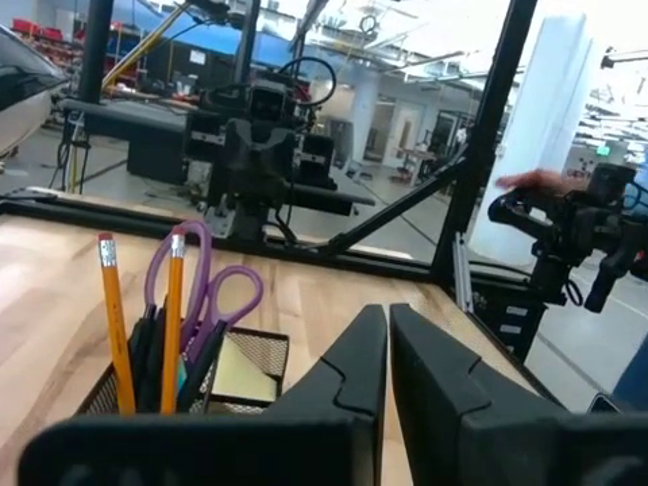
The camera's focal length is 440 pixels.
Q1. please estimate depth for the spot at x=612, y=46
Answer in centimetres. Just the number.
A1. 309.0

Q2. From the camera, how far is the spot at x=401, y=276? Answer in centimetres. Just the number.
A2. 65.3

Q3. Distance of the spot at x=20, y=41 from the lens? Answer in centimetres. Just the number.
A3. 28.8

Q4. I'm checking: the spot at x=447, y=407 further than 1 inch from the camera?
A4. Yes.

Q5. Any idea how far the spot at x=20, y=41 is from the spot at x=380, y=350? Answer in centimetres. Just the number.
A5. 32.7

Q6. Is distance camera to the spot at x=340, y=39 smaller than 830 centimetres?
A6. Yes.

